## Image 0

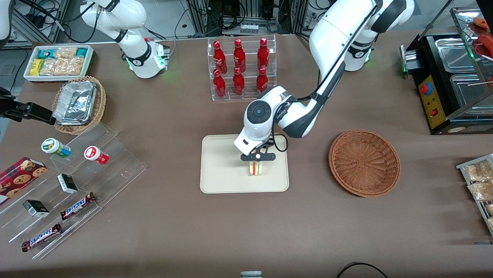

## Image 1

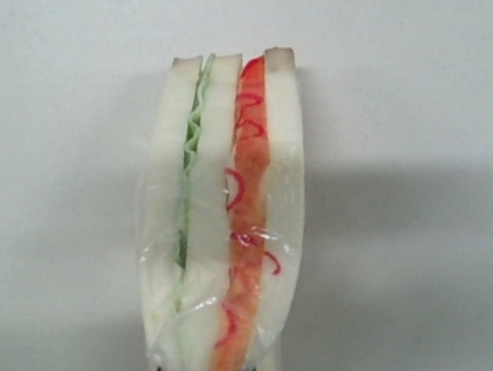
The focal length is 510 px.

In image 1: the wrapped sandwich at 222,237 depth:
0.147 m
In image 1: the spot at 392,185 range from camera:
0.227 m
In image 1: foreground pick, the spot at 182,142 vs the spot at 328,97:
the spot at 182,142
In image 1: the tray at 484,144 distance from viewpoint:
0.225 m
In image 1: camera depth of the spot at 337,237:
0.231 m
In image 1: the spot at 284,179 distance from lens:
0.154 m
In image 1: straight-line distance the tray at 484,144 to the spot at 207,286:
0.150 m
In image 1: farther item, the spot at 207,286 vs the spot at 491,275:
the spot at 491,275
